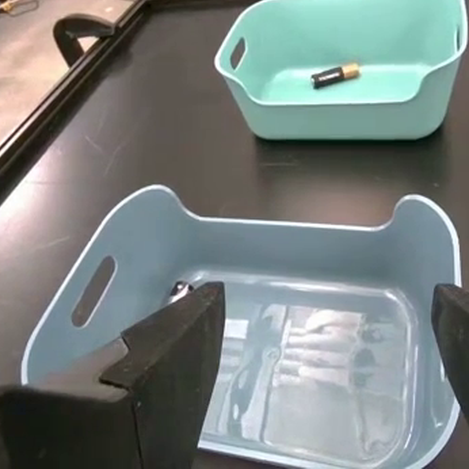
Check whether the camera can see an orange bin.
no
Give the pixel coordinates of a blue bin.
(258,347)
